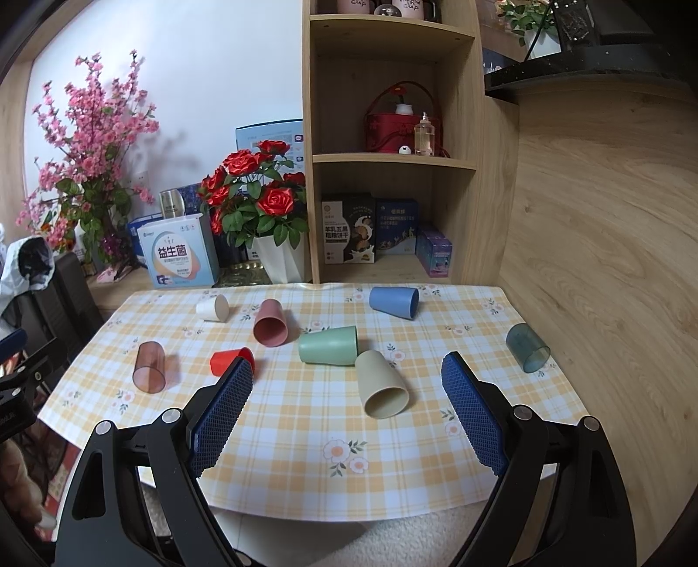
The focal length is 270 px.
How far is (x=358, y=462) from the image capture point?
1.054 feet

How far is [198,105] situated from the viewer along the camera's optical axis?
759 millimetres

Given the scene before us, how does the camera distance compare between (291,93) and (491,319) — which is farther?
(291,93)

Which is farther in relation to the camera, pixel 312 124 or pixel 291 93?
pixel 291 93

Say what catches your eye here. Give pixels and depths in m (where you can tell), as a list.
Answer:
- red cup (230,360)
- beige cup (382,383): 0.370 m

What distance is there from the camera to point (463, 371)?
94 mm

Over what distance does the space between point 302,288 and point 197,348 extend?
322mm

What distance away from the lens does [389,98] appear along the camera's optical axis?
728 mm

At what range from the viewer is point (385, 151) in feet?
2.433

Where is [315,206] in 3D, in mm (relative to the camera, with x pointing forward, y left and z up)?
(633, 71, 201)

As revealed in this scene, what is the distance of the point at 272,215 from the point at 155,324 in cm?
43.3

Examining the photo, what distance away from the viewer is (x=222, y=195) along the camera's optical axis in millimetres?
547

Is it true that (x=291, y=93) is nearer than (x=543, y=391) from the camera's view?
No

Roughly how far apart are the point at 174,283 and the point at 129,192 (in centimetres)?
56.3

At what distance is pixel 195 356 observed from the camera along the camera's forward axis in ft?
1.652

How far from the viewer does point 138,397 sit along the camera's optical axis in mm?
384

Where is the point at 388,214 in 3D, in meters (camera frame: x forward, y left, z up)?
(0.917, -0.154, 0.265)

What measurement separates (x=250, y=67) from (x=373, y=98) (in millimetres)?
481
